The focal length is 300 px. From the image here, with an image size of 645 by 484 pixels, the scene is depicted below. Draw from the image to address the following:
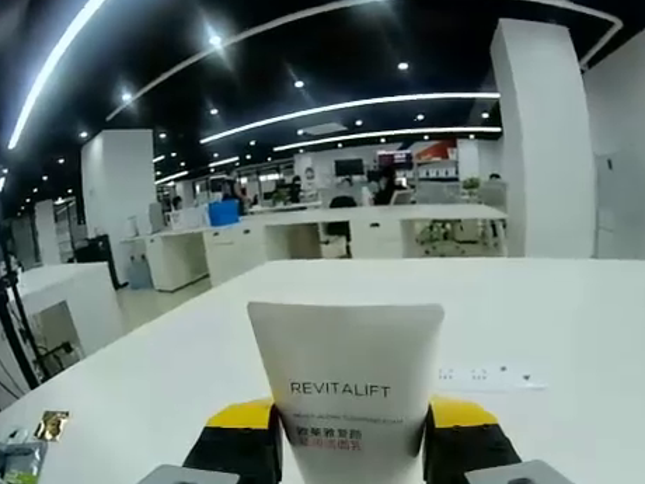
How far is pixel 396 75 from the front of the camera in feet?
12.307

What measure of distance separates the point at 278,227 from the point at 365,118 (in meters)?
3.436

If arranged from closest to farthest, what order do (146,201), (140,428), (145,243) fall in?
(140,428) → (145,243) → (146,201)

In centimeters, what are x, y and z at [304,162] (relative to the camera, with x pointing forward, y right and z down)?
(529.4, -33.4, -146.2)

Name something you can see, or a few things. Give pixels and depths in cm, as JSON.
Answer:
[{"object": "Revitalift tube", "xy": [345, 431], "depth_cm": 7.8}]

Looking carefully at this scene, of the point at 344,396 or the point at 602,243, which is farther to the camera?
the point at 602,243

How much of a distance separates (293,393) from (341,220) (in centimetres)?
224.8

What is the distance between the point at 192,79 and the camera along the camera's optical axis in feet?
10.981

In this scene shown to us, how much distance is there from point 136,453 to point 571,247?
2.809m

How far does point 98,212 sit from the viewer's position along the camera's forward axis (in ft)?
11.571

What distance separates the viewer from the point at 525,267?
25.48 inches

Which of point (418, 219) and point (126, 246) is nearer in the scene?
point (418, 219)

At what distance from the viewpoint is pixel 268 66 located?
3422 mm

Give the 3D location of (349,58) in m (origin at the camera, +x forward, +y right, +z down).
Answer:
(3.326, 0.292, -2.406)

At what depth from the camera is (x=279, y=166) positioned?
5362 millimetres

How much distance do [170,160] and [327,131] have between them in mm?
3207

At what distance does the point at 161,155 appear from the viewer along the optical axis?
5283 millimetres

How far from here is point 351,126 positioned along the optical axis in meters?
5.318
